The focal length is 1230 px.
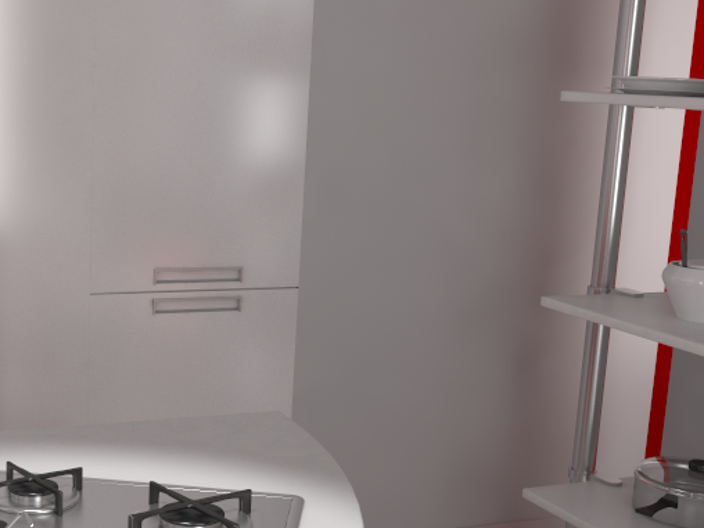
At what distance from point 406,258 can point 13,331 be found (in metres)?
1.15

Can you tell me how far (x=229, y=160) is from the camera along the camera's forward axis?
3265 millimetres

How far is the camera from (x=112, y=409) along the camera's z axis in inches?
127

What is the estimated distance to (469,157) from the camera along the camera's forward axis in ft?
11.9

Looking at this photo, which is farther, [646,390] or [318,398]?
[646,390]

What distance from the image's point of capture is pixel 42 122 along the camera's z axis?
3015 millimetres

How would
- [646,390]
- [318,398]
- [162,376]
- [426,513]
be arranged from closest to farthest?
[162,376], [318,398], [426,513], [646,390]

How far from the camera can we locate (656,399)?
13.4 feet

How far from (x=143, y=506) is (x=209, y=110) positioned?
180 cm

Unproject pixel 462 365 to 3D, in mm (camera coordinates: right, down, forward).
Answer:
(329, 305, 3725)

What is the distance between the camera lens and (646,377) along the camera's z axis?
4073mm

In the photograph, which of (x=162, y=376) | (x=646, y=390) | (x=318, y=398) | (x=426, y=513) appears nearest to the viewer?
(x=162, y=376)

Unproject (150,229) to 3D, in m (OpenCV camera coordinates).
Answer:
(-0.53, -0.09, 3.19)

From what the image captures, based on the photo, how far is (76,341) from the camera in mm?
3144

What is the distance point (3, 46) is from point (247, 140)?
69 cm

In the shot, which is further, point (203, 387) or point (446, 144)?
point (446, 144)

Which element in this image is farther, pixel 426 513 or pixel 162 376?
pixel 426 513

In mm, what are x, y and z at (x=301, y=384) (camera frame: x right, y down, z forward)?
(-144, 342, 3478)

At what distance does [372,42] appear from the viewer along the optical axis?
3410 millimetres

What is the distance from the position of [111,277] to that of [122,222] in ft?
0.48

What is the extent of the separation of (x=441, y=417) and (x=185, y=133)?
3.90 ft

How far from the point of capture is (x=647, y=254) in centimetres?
399

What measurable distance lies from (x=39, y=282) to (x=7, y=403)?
33 cm
